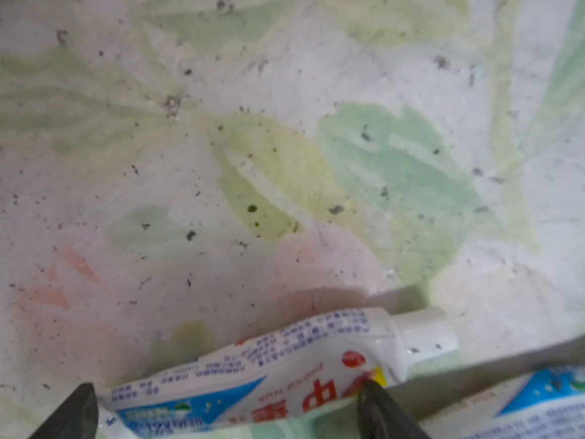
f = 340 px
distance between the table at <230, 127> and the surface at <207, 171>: 1.3cm
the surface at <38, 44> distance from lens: 7.6cm
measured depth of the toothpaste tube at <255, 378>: 9.3cm
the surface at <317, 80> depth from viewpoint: 8.7cm
